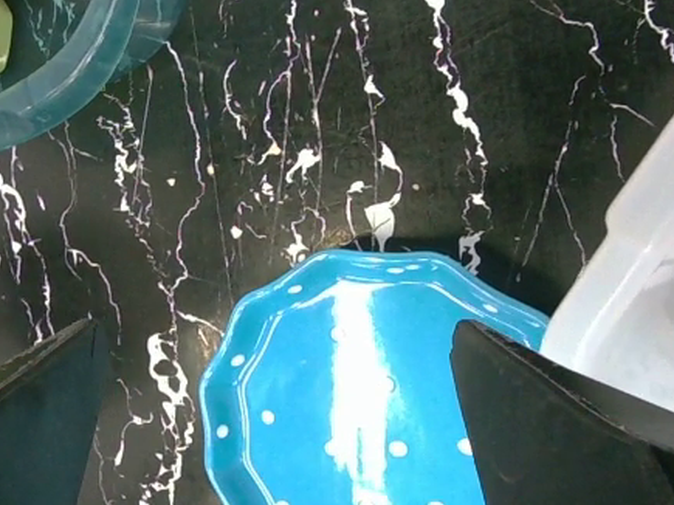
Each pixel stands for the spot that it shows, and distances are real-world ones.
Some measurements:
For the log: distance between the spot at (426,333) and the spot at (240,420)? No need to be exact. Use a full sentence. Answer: In the real scene, the spot at (426,333) and the spot at (240,420) are separated by 0.11 meters, point to point.
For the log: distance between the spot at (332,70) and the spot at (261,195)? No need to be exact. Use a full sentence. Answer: In the real scene, the spot at (332,70) and the spot at (261,195) are separated by 0.07 meters, point to point.
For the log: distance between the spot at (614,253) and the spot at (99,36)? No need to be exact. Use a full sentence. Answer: In the real scene, the spot at (614,253) and the spot at (99,36) are separated by 0.20 meters, point to point.
